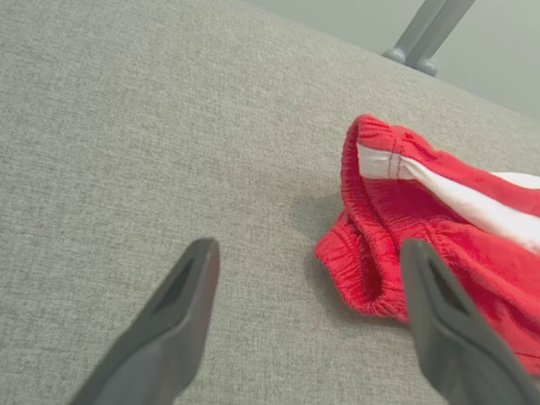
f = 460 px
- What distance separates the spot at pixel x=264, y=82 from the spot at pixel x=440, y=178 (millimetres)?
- 144 millimetres
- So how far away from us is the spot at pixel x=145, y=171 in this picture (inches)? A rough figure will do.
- 9 inches
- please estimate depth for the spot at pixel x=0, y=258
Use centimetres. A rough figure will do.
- 17 centimetres
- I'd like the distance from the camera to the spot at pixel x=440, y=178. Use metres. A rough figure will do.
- 0.19 metres
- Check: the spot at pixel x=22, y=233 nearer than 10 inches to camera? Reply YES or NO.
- YES
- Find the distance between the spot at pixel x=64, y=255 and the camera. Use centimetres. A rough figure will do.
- 18 centimetres
